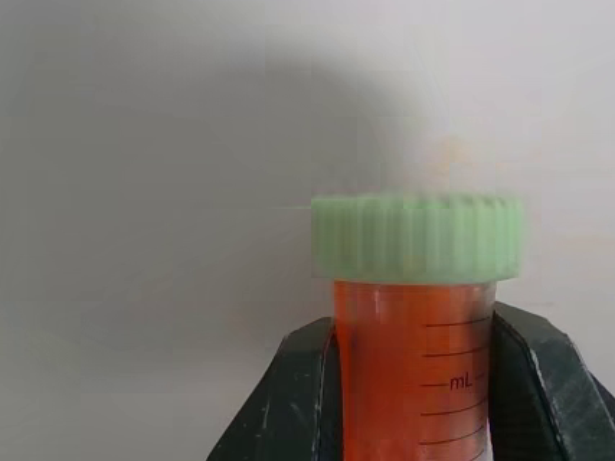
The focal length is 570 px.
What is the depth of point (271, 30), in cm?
10.7
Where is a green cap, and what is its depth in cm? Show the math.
Location: (454, 238)
Endpoints: (313, 239), (520, 239)
Apparent span = 520 - 313 = 207 px
Actual span ~ 3.1 cm
Depth = focal length * actual span / apparent span = 570 * 3.1 / 207 = 8.5 cm
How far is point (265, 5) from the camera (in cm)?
10.6
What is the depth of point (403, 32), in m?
0.111
